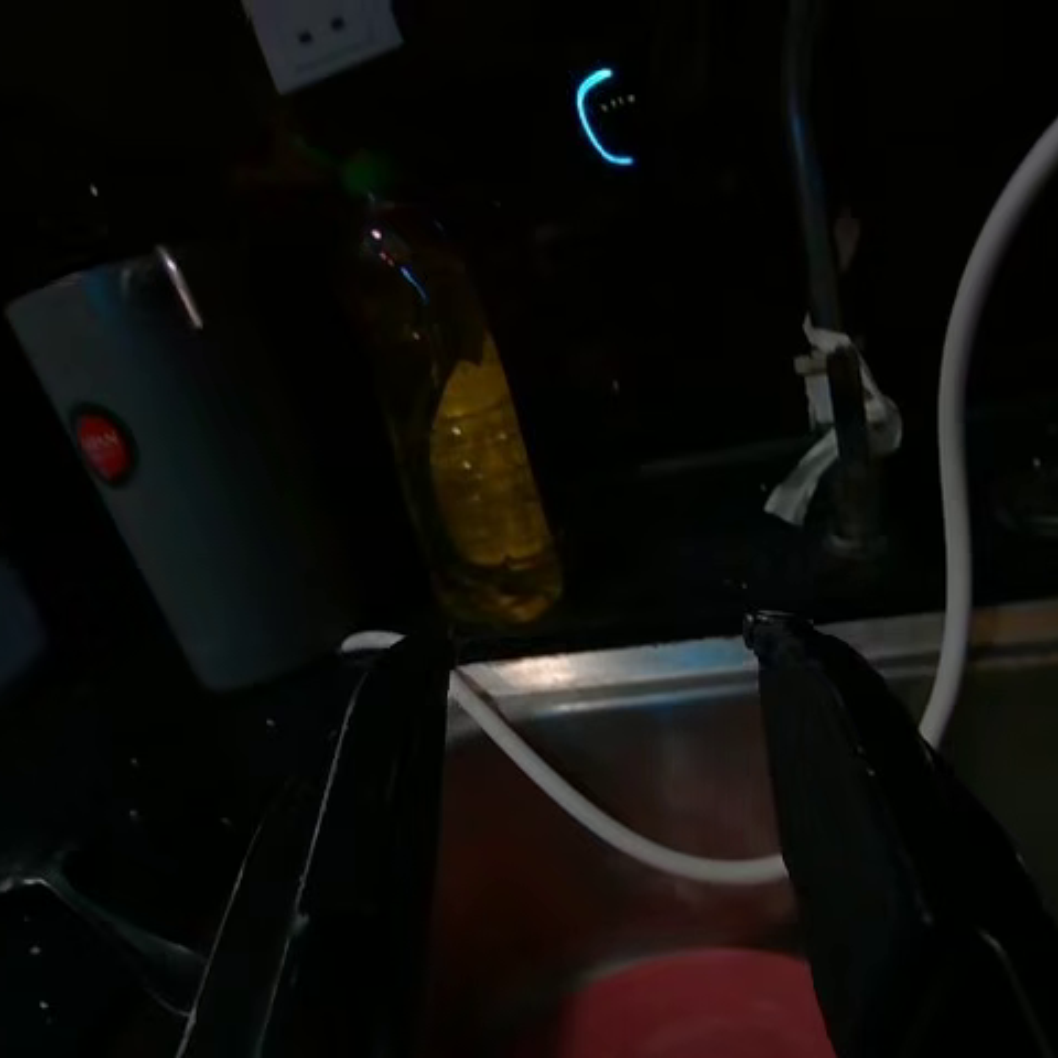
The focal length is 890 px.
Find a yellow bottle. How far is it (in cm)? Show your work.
Position in the image: (446, 395)
Opposite edges: (390, 208), (509, 623)
Span in pixels = sqrt((509 - 390)^2 + (623 - 208)^2) = 432 px
Real span: about 23.1 cm
Distance = focal length * real span / span in pixels = 890 * 23.1 / 432 = 47.6 cm
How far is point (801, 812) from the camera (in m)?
0.088
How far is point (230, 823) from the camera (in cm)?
39.1
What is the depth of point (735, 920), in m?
0.474
